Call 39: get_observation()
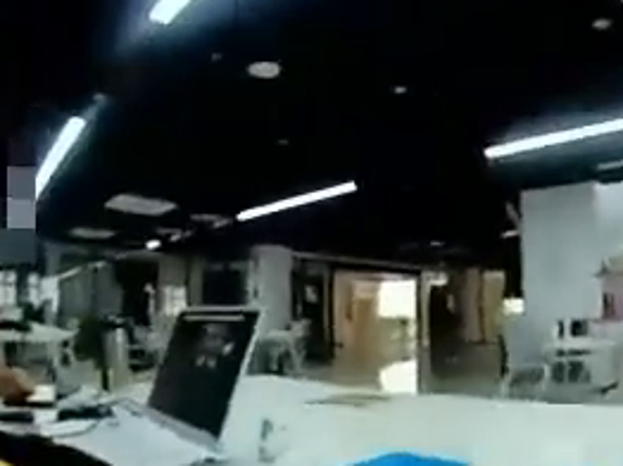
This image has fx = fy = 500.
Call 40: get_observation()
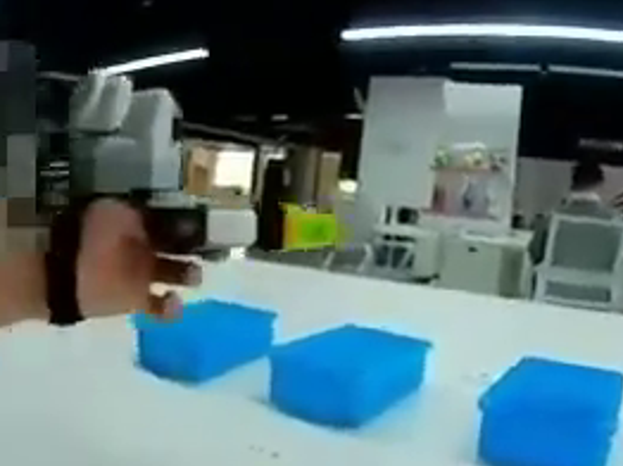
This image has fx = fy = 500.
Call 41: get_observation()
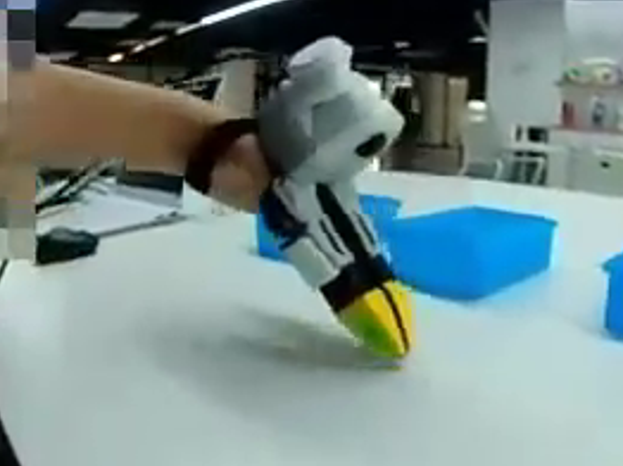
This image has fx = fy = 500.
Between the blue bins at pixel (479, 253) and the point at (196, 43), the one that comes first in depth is the blue bins at pixel (479, 253).
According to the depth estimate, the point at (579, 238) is two feet from the camera.
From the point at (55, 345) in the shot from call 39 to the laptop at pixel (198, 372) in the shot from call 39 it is sixteen feet.
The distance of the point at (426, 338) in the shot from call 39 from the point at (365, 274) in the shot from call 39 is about three feet.
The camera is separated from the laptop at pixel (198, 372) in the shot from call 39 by three feet.
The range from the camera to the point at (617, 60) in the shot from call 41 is eleven feet.
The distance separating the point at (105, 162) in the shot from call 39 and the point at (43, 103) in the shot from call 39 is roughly four feet.
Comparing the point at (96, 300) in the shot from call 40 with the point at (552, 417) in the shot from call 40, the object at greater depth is the point at (552, 417) in the shot from call 40.
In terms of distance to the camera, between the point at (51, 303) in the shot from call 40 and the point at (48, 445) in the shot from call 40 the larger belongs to the point at (48, 445) in the shot from call 40.
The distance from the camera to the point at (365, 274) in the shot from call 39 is sixteen feet.
